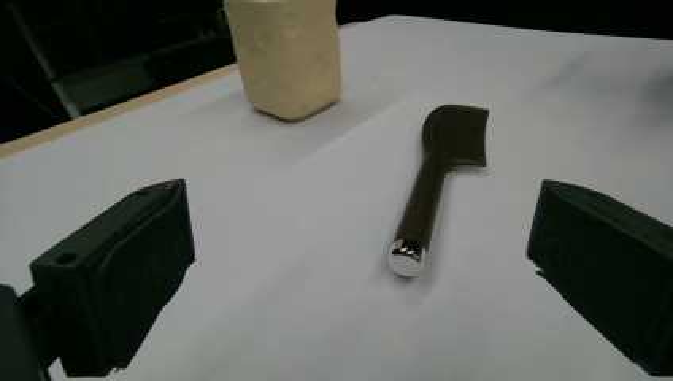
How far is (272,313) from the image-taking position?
17.5 cm

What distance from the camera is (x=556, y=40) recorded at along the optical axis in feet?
1.589

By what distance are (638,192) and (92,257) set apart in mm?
295

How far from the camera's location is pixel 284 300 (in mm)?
180

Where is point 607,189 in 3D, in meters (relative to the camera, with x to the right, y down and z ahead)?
(0.183, -0.001, 0.231)

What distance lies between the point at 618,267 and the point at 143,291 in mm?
97

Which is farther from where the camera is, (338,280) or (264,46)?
(264,46)

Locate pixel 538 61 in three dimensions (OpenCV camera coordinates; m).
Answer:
(0.253, -0.162, 0.427)

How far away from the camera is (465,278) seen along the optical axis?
0.604 feet

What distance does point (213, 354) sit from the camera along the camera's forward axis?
0.160 m

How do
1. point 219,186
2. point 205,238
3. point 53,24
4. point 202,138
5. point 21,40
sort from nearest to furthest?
point 205,238, point 219,186, point 202,138, point 21,40, point 53,24

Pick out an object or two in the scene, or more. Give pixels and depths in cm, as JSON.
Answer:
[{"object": "comb", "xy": [440, 173], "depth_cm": 23.7}, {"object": "cup", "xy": [286, 54], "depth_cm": 29.3}]

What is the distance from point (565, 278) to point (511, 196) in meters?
0.167

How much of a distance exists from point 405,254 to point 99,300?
0.137m

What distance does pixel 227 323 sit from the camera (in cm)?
17.2

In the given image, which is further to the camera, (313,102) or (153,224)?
(313,102)

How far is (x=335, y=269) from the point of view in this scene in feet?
0.640

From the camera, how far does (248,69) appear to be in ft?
1.076
